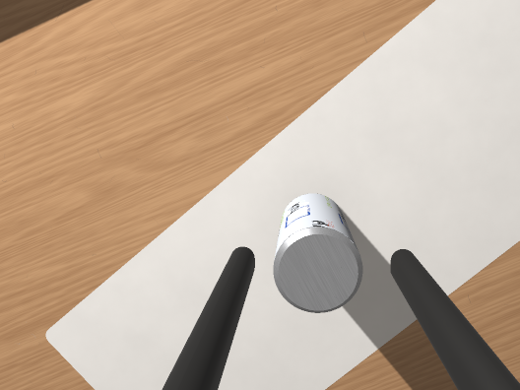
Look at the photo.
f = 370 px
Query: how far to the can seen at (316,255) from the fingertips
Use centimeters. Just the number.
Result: 10.5
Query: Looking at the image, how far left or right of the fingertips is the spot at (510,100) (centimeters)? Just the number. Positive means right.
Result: 20.1
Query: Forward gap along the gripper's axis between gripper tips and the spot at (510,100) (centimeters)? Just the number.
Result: 22.1
